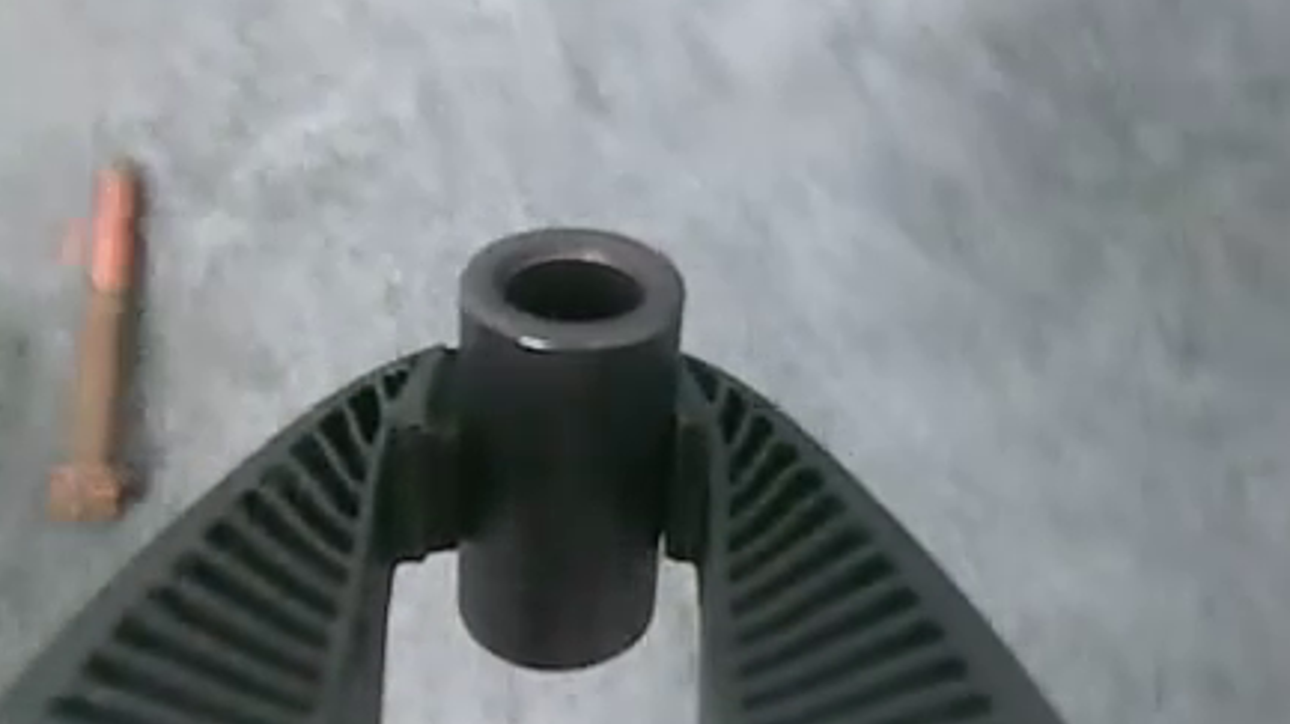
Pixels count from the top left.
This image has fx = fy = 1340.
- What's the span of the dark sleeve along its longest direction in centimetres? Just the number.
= 4.2
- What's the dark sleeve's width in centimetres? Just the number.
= 1.8
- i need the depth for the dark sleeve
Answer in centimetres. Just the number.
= 11.5
